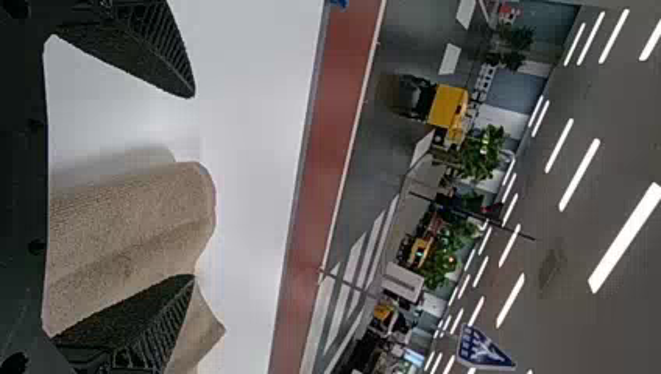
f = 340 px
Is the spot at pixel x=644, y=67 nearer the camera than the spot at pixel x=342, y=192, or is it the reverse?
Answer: The spot at pixel x=342, y=192
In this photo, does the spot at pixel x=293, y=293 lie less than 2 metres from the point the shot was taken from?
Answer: No
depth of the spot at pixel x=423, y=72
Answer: 5.13 metres
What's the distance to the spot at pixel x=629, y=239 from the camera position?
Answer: 3.30 metres
